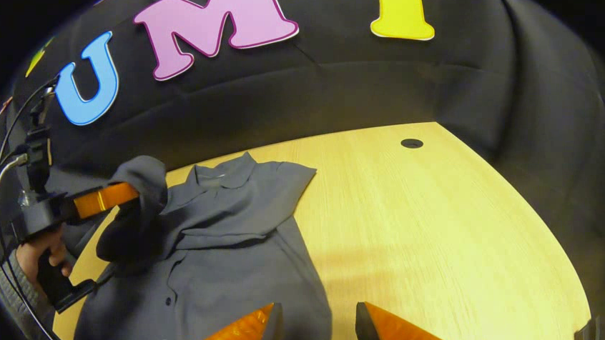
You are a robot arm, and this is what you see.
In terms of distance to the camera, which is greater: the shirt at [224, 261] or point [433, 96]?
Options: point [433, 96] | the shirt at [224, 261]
point [433, 96]
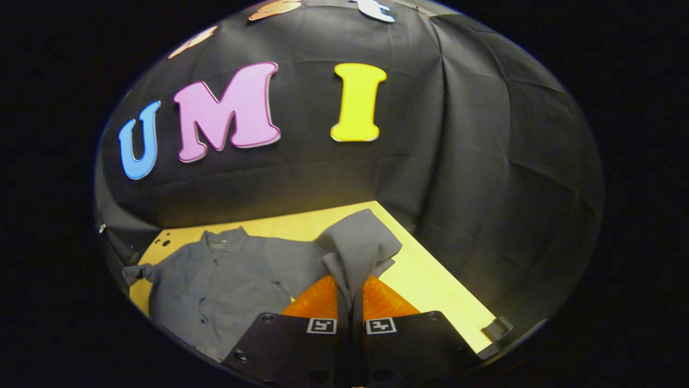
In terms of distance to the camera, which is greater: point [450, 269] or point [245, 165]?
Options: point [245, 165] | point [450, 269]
point [450, 269]
